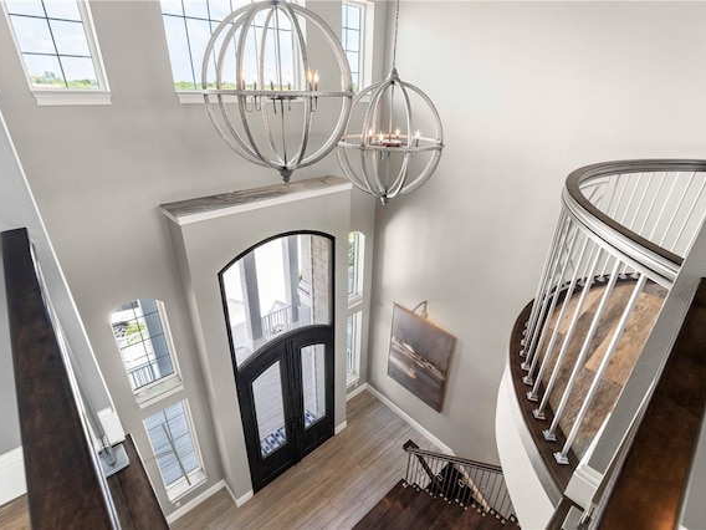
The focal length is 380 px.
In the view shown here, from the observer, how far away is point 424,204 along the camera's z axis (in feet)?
16.9

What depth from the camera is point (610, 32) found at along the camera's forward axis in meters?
3.19

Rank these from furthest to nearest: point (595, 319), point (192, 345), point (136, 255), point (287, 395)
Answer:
point (287, 395)
point (192, 345)
point (136, 255)
point (595, 319)

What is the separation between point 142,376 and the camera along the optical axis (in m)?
4.34

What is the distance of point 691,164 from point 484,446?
4.20 m

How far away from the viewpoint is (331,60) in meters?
4.46

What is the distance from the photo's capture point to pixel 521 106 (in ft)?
12.7

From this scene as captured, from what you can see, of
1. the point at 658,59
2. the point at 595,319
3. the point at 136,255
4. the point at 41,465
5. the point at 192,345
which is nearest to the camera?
the point at 41,465

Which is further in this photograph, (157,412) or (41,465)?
(157,412)

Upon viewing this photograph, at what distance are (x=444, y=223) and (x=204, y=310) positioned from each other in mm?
3095

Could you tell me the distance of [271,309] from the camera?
5126 mm

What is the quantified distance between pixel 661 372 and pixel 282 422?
5426 millimetres

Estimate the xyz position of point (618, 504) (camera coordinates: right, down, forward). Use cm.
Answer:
(36, 32, 52)

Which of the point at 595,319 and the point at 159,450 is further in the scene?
the point at 159,450

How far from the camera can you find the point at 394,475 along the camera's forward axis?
5.63 meters

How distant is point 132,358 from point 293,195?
254 centimetres

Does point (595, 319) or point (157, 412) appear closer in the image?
point (595, 319)

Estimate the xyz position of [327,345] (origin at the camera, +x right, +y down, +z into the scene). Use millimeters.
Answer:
(-373, 1167, 5556)

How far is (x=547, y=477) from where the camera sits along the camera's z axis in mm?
1684

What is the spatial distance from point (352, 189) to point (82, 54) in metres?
3.23

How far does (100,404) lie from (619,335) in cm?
254

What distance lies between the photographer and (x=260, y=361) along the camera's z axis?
480 centimetres

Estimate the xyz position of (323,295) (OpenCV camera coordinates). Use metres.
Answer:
(-0.41, 0.42, 5.28)
